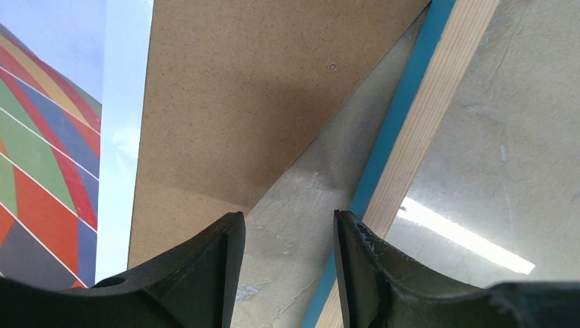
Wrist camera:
The brown hardboard at pixel (246, 91) is less than 30 cm from camera, true? yes
quick q: pixel (371, 324) farther from cam than pixel (47, 143)? no
Which has the larger distance to the camera, pixel (14, 29) or pixel (188, 223)? pixel (188, 223)
i need the depth for pixel (320, 311)
Answer in cm. 18.7 cm
What's the 3D distance the brown hardboard at pixel (246, 91) to pixel (41, 41) (cm)? 8.2 cm
